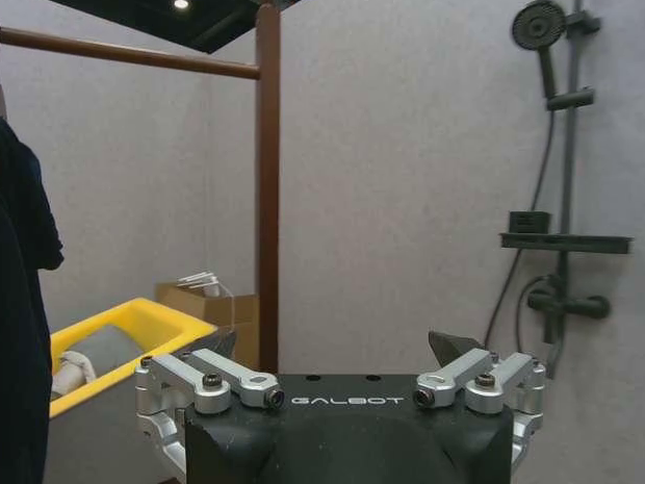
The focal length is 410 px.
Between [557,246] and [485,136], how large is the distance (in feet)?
1.43

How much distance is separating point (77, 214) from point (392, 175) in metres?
1.61

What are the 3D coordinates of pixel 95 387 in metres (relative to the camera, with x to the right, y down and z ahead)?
(-0.766, 0.492, 1.343)

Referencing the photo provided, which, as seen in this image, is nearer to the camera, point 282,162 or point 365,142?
point 365,142

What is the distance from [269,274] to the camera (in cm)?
74.4

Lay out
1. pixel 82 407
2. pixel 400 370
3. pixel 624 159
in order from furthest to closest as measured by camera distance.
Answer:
pixel 400 370 > pixel 82 407 > pixel 624 159

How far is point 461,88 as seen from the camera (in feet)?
4.43

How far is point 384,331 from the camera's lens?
1.58m

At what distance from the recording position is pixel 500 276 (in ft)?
4.13

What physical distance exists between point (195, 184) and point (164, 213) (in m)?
0.26

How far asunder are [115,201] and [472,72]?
1846 millimetres

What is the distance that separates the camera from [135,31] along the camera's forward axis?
7.089ft

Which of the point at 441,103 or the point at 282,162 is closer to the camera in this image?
the point at 441,103

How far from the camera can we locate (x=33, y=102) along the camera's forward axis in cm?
190.8

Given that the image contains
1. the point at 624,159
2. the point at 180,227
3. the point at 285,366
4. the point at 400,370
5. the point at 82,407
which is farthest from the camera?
the point at 180,227

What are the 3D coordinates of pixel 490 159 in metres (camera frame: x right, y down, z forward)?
(0.525, -0.256, 1.281)

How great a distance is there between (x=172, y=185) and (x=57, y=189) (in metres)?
0.59

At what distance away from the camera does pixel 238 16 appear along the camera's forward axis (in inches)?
180.08

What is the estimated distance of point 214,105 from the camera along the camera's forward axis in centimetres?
249.6

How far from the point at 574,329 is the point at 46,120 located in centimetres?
234.6

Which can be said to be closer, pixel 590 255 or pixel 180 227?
pixel 590 255

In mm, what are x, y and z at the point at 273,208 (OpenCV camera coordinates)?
(-88, -59, 727)

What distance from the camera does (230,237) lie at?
236.4 cm
